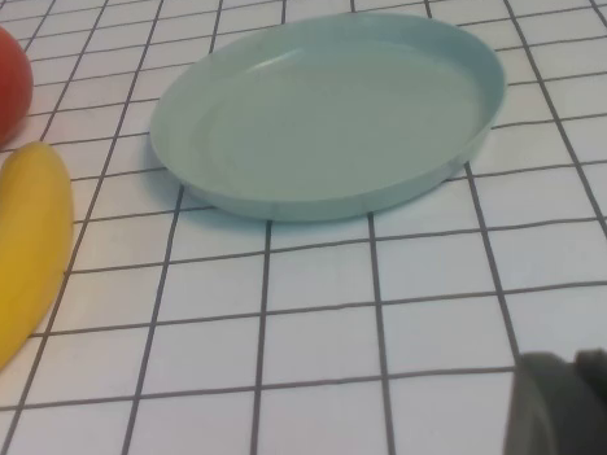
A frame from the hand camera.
How far away does the spot at pixel (463, 345) sit from the point where this was shot? -> 329 millimeters
Is the spot at pixel (458, 253) located more distant from the camera compared to the spot at pixel (105, 421)? Write 1 for yes and 0 for no. -> 1
how about the spot at pixel (100, 222), is it farther than 200 millimeters from the camera
Write 1 for yes and 0 for no. -> 1
Any idea how far the spot at pixel (353, 173) is from the spot at pixel (262, 158)? -> 60 millimeters
How far off is the spot at pixel (353, 173) from whoever took this picture? -> 440 millimeters
